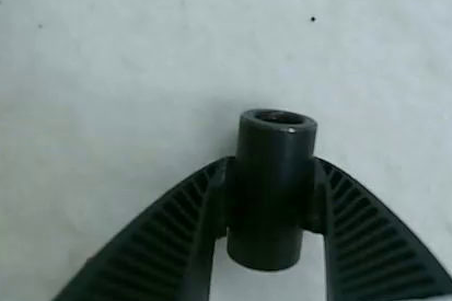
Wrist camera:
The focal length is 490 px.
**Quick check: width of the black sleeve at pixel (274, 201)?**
0.7 inches wide.

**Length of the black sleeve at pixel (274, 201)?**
Approximately 1.5 inches.

